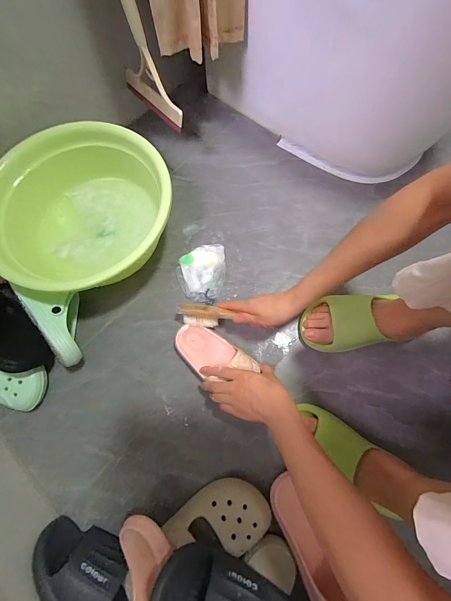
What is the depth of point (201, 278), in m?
0.571
